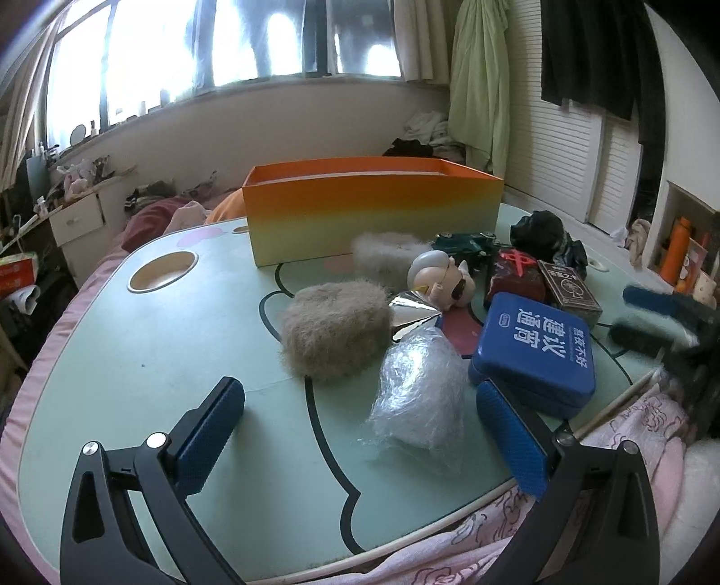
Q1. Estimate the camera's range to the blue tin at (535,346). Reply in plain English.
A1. The camera sees the blue tin at (535,346) at a depth of 4.2 in.

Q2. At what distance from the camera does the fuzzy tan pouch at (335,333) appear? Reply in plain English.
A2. Along the camera's viewing axis, the fuzzy tan pouch at (335,333) is 4.4 in out.

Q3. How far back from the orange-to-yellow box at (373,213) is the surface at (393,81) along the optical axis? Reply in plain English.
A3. The surface at (393,81) is more remote from the camera than the orange-to-yellow box at (373,213) by 37.5 in.

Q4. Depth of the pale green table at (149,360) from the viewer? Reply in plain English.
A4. The pale green table at (149,360) is at a depth of 5.1 in.

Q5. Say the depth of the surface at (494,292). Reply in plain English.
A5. The image puts the surface at (494,292) at a depth of 6.1 in.

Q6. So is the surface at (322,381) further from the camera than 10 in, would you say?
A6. no

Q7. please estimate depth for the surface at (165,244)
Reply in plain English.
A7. From the lens, the surface at (165,244) is about 10.8 in away.

